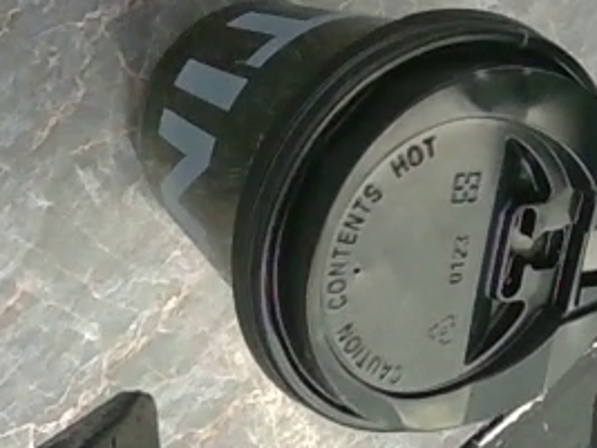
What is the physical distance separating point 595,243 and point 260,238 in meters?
0.076

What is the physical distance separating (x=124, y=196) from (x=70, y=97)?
3.1 cm

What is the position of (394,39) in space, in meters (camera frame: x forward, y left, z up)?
(0.175, -0.018, 0.033)

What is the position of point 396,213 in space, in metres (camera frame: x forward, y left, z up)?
(0.177, -0.018, 0.002)

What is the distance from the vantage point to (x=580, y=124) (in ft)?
0.611

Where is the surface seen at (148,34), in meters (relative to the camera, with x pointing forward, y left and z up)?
(0.253, 0.037, 0.048)

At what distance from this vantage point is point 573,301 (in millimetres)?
215

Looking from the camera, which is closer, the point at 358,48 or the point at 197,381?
the point at 358,48

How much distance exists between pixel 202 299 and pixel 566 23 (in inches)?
6.23

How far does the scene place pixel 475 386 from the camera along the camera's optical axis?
21.4 cm

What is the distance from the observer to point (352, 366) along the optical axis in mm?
189

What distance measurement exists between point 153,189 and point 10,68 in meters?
0.048

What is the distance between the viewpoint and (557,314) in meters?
0.215

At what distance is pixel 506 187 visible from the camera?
18.6 cm

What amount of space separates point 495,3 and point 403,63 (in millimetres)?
153

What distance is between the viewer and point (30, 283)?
0.260 meters

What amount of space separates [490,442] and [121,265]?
7.73 inches

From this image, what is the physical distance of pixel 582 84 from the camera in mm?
185

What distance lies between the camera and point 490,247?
192mm
